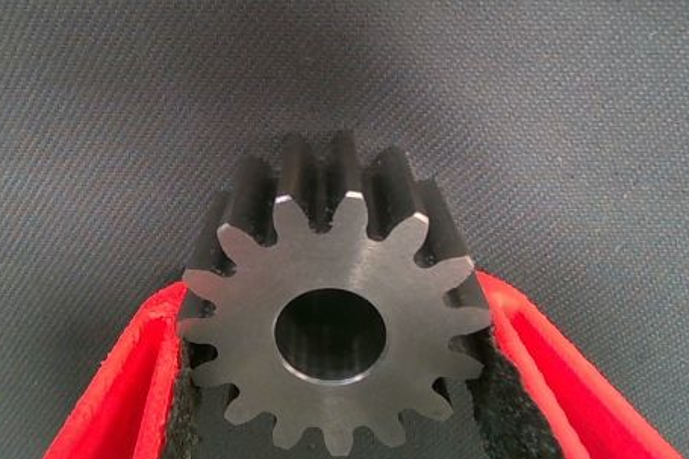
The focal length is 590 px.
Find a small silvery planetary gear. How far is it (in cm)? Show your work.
Pixel: (336, 302)
Opposite edges: (256, 159), (391, 444)
Size in the image = √((391 − 256)² + (444 − 159)²) = 315 px
Real size ≈ 4.5 cm
Distance from the camera = focal length × real size ÷ size in the image = 590 × 4.5 ÷ 315 = 8.4 cm
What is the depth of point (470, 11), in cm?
8.4
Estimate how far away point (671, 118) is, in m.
0.088
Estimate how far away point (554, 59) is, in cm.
8.6
